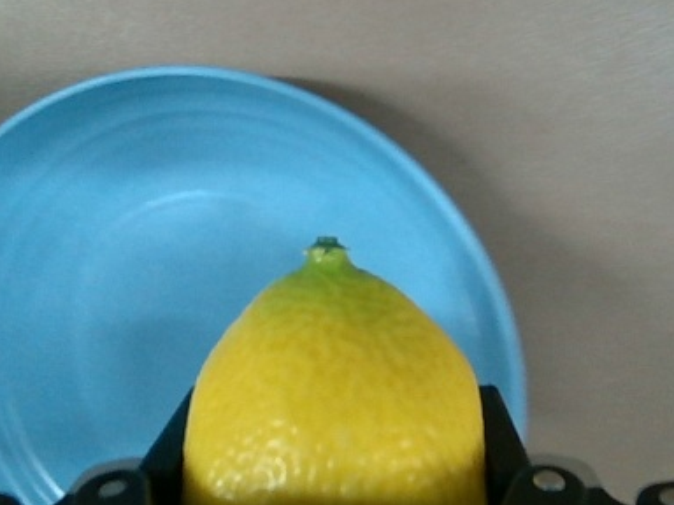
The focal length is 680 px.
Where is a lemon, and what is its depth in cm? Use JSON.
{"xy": [334, 440], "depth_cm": 10.9}
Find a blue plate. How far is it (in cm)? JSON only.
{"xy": [88, 253], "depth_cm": 22.4}
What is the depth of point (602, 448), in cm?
21.7
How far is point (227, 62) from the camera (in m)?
0.217
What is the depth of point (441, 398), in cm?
12.0
